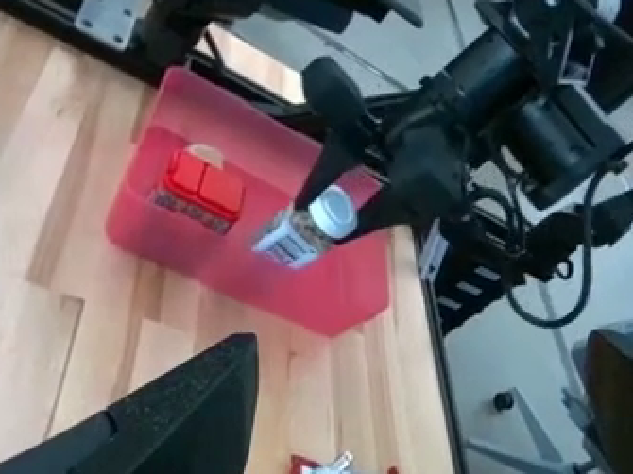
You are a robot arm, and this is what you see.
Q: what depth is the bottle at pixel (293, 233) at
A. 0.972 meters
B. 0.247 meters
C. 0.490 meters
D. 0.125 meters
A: C.
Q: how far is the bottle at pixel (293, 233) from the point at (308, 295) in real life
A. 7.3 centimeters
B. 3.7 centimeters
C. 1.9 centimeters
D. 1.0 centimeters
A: A.
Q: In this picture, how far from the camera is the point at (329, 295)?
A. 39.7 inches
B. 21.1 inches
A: B.
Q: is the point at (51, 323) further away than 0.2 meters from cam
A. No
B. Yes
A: B.
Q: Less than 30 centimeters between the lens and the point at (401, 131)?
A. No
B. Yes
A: A.
